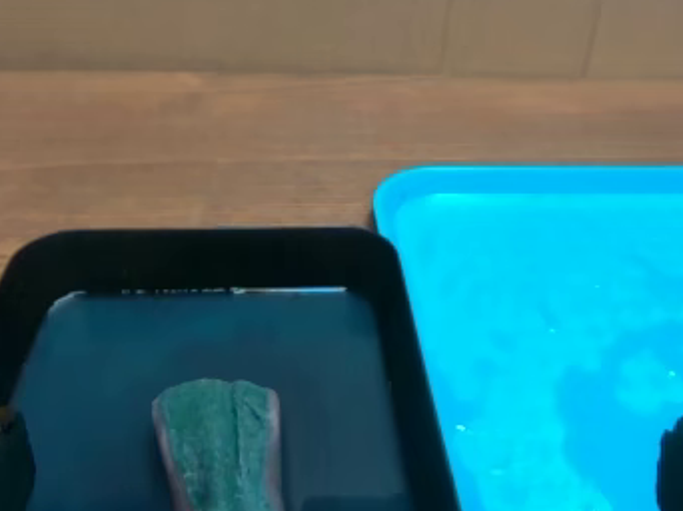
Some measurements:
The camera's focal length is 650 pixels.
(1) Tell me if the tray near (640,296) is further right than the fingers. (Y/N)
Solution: Y
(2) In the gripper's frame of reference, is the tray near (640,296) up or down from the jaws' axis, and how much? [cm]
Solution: The gripper's vertical error to the tray near (640,296), expressed in its own frame, is 13.0 cm down.
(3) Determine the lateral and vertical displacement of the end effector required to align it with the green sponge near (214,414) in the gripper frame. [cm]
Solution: It's 5.1 cm to the left and 10.7 cm down in the gripper's frame.
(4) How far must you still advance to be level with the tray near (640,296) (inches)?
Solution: Still 9.4 in.
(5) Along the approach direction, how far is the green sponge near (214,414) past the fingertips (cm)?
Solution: 12.1 cm more.
